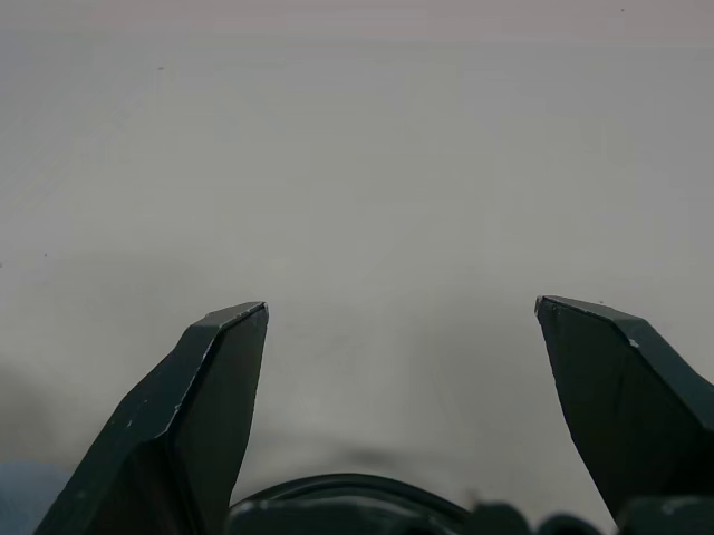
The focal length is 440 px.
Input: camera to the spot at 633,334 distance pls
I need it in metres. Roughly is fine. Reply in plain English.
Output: The range from the camera to the spot at 633,334 is 0.07 m.
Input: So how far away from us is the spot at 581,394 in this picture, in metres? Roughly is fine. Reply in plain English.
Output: From the viewpoint of this photo, the spot at 581,394 is 0.08 m away.
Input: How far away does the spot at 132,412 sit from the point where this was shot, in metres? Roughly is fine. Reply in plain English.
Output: The camera is separated from the spot at 132,412 by 0.06 m.
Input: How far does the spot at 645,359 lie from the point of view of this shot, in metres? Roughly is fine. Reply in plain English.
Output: The range from the camera to the spot at 645,359 is 0.07 m.
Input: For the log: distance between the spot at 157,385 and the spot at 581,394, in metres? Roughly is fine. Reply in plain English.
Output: The distance of the spot at 157,385 from the spot at 581,394 is about 0.08 m.
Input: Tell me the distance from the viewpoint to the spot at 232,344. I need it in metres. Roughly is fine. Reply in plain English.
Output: From the look of it, the spot at 232,344 is 0.08 m from the camera.
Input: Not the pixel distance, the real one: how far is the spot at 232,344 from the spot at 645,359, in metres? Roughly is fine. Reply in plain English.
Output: The spot at 232,344 and the spot at 645,359 are 0.07 m apart.
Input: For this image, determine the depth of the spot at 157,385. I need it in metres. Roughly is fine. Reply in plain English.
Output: Seen from the camera, the spot at 157,385 lies at a depth of 0.06 m.
